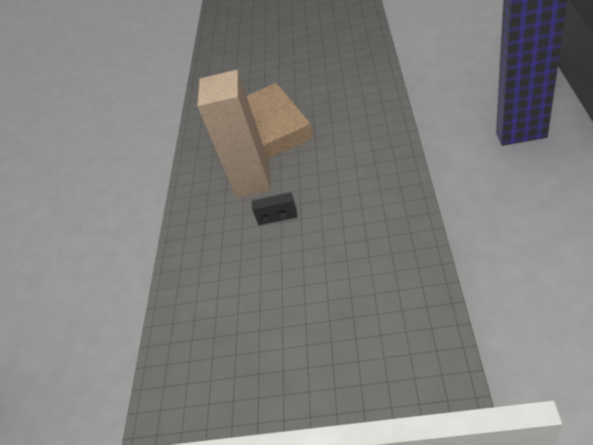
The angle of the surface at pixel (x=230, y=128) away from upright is 0 degrees.
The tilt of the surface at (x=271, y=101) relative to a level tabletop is 0 degrees.
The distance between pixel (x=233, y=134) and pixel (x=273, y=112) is 0.231m.
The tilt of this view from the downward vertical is 44 degrees.
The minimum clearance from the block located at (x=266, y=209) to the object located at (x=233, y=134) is 0.062m.
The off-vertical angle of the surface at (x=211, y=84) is 90 degrees.
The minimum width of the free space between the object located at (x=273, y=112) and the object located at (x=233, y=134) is 0.008m.
